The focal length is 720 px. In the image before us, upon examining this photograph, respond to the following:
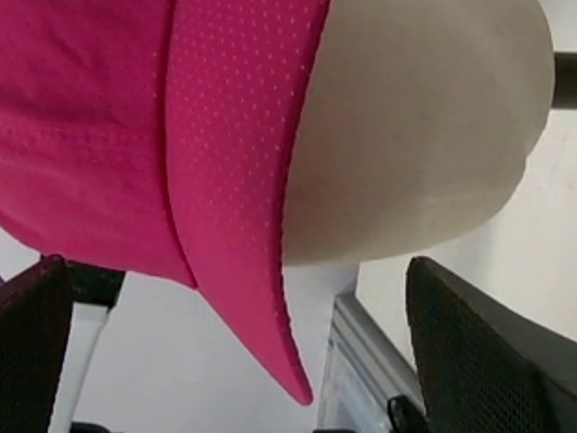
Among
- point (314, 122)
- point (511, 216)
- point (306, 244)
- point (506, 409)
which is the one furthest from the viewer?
point (511, 216)

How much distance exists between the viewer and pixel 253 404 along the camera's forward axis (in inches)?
42.06

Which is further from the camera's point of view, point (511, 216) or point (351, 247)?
point (511, 216)

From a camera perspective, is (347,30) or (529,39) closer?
(347,30)

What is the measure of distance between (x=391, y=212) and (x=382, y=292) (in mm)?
697

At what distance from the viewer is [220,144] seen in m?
0.18

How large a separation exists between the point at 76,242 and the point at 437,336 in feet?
0.50

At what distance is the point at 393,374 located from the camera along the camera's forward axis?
0.88m

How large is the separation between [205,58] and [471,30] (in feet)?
0.34

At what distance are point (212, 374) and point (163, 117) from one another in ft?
2.84

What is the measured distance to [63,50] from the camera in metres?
0.21

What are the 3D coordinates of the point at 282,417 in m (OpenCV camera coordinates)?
(-0.010, 0.299, 1.096)

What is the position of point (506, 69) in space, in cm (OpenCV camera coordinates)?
(7.4, -5.1, 24.9)

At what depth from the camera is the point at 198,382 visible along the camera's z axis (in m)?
1.02

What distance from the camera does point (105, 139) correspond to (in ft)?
0.69

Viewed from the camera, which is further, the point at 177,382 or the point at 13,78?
the point at 177,382

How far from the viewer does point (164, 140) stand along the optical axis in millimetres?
202

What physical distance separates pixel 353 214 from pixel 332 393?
0.87 m

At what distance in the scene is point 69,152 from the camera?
0.22m

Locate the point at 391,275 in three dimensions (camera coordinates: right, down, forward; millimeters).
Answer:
(125, 71, 898)

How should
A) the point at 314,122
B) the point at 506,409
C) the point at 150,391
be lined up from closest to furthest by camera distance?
the point at 506,409 → the point at 314,122 → the point at 150,391

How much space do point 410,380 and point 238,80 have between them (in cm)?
73.0

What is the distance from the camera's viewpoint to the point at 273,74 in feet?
0.56
